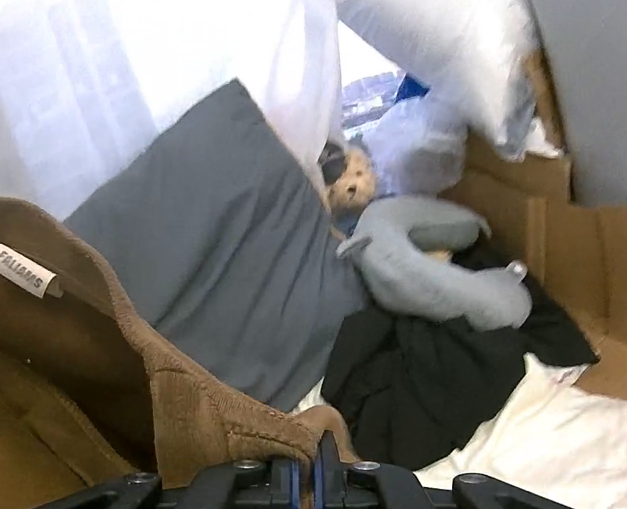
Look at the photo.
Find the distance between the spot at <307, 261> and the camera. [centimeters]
I'd estimate 71.9 centimeters.
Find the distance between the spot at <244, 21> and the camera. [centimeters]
I'd estimate 76.8 centimeters.
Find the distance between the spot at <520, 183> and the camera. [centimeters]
I'd estimate 72.1 centimeters.
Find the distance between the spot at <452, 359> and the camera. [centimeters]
I'd estimate 58.4 centimeters.
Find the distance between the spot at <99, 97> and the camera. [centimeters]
I'd estimate 70.3 centimeters.
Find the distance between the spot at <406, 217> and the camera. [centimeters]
I'd estimate 77.8 centimeters.
